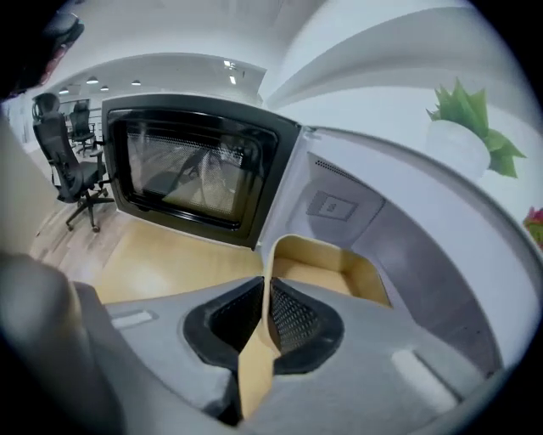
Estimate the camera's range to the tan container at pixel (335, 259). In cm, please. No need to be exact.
16 centimeters, roughly.
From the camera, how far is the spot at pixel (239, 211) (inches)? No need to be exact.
Approximately 9 inches.
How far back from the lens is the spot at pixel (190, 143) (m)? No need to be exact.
That's 0.16 meters.
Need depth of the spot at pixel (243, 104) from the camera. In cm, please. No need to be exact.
About 12 centimeters from the camera.
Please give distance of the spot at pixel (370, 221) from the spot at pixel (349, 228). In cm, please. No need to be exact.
They're about 7 centimeters apart.
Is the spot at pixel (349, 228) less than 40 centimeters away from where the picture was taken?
Yes
